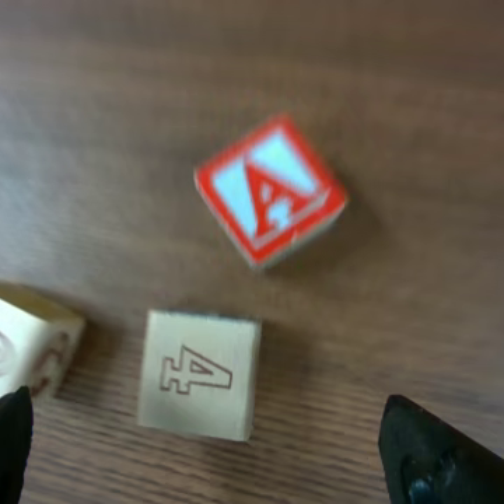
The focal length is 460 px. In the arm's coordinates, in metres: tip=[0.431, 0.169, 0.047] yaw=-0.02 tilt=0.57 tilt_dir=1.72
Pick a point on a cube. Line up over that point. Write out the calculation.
Cube: at (202, 349)
Spot straight below the gripper: (215, 396)
Error right in the picture: about -0.004 m
Error up in the picture: about 0.012 m
Picture right, in the arm's axes = (cos(yaw), sin(yaw)) = (cos(-0.02), sin(-0.02)) = (1.000, -0.020)
Picture up, in the arm's axes = (-sin(yaw), cos(yaw)) = (0.020, 1.000)
Move = error right * picture right + error up * picture up = -0.004 * (1.000, -0.020) + 0.012 * (0.020, 1.000) = (-0.004, 0.012) m
Goal = tip + move = (0.431, 0.169) + (-0.004, 0.012) = (0.427, 0.181) m
Length of the move = sqrt((-0.004)^2 + 0.012^2) = 0.013 m
Lined up before moving (within 0.02 m)? 0.013 < 0.02, so yes
